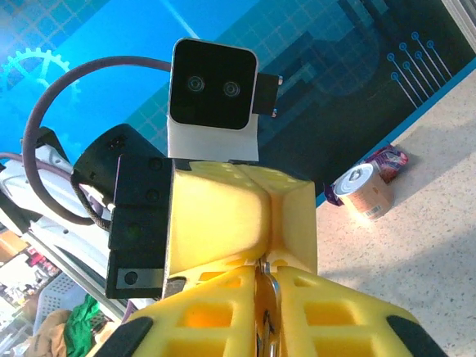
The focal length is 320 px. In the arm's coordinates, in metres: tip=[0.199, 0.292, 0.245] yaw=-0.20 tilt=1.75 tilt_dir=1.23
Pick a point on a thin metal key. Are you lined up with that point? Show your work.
Thin metal key: at (267, 301)
Spot straight below the gripper: (267, 282)
Error right in the picture ≈ 0.003 m
Error up in the picture ≈ -0.015 m
Picture right, in the arm's axes = (cos(yaw), sin(yaw)) = (cos(-0.20), sin(-0.20)) = (0.980, -0.199)
Picture up, in the arm's axes = (-sin(yaw), cos(yaw)) = (0.199, 0.980)
Move = error right × picture right + error up × picture up = 0.003 × (0.980, -0.199) + (-0.015) × (0.199, 0.980) = (0.000, -0.015) m
Goal = tip + move = (0.199, 0.292) + (0.000, -0.015) = (0.199, 0.277) m
Length of the move = √(0.000² + (-0.015)²) = 0.015 m
Lined up (within 0.02 m)? 0.015 < 0.02, so yes
